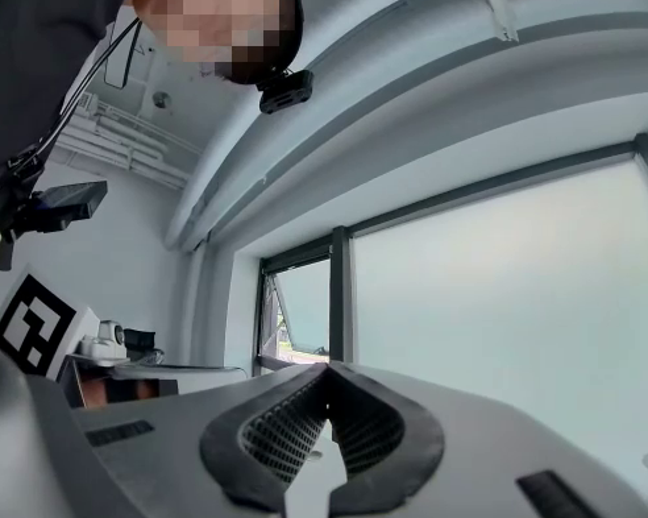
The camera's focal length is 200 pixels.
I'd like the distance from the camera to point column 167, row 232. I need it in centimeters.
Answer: 178.1 centimeters or so.
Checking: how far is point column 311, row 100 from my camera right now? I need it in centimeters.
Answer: Estimated at 62.8 centimeters.
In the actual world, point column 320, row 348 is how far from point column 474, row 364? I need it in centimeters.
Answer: Around 103.2 centimeters, point to point.
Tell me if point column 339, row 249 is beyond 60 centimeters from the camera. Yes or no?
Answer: Yes
